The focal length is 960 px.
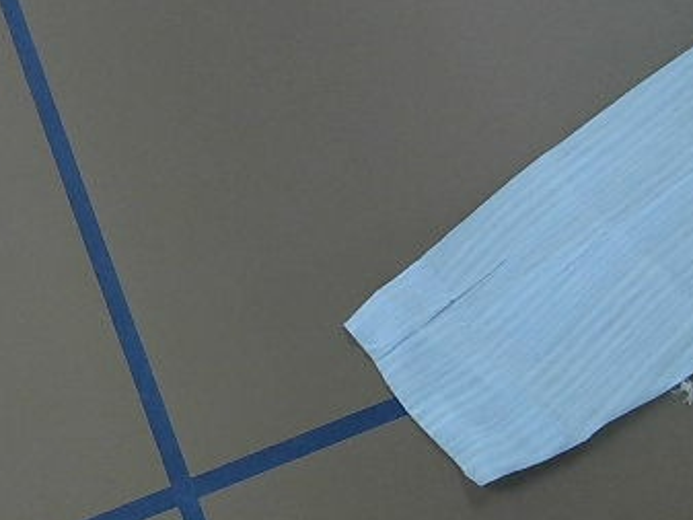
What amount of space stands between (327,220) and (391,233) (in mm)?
32

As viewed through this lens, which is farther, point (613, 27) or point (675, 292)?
point (613, 27)

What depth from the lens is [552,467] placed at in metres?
0.45

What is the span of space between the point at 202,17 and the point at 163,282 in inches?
5.67

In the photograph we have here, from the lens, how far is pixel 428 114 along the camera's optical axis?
48.9cm

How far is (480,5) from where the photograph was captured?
0.50 metres

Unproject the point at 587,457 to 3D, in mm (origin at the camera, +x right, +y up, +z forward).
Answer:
(110, -91, 445)

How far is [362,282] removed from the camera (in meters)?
0.47

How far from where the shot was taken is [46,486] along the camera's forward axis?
448mm

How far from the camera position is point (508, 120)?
0.49 m

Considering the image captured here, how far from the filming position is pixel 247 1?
508 mm

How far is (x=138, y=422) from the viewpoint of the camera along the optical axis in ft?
1.49

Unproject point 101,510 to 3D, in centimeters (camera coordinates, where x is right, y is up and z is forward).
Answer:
(-11.7, -12.0, 44.4)

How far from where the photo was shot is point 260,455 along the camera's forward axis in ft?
1.47

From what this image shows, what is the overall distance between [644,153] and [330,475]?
0.22 m

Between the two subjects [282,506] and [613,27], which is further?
[613,27]

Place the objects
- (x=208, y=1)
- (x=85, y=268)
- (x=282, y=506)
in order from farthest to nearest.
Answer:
(x=208, y=1) → (x=85, y=268) → (x=282, y=506)

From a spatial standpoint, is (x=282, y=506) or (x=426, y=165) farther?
(x=426, y=165)

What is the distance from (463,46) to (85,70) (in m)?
0.20

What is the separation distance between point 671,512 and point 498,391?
0.303 feet

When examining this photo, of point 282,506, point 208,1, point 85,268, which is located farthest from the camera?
point 208,1

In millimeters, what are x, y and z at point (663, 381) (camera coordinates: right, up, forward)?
(145, -56, 451)

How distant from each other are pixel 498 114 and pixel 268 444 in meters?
0.20
